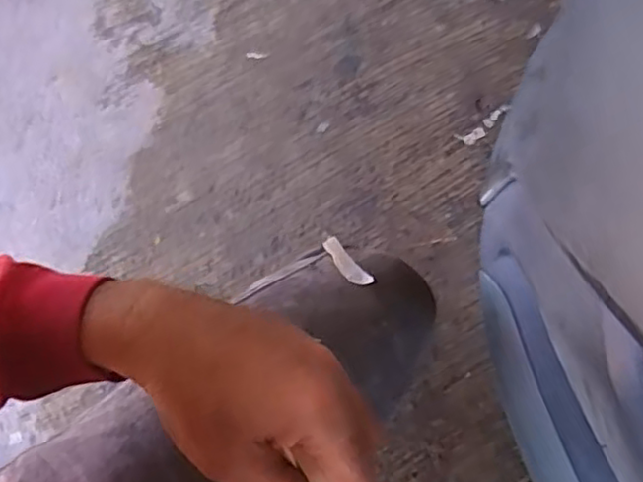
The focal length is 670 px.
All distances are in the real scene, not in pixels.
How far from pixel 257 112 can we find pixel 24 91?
0.35 m

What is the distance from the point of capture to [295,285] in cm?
58.2

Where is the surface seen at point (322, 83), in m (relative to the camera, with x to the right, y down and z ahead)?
(0.003, -0.240, 1.035)

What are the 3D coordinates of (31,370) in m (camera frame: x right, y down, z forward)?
(-0.150, 0.067, 0.354)

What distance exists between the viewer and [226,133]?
1000 mm

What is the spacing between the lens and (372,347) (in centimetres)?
55.0

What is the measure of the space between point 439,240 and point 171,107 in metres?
0.45

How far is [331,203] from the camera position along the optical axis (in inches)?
37.13

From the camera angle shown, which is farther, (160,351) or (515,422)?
(515,422)

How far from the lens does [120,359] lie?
31.6 cm

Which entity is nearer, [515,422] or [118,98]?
[515,422]

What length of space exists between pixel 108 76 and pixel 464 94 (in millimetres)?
540

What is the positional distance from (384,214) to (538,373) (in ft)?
1.27

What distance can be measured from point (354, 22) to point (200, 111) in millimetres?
283

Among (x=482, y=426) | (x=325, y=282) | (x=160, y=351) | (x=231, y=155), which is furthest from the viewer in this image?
(x=231, y=155)

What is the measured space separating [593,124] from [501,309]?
27.0 cm

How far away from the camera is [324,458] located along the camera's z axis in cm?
31.6

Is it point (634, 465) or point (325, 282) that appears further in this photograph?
point (325, 282)

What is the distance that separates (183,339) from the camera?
1.043 ft

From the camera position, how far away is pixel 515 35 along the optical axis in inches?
41.27

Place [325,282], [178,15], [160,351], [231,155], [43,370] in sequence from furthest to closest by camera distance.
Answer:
[178,15] > [231,155] > [325,282] > [43,370] > [160,351]

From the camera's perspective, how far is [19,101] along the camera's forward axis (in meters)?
1.04

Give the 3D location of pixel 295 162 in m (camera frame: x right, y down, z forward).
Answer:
(-0.037, -0.112, 0.971)
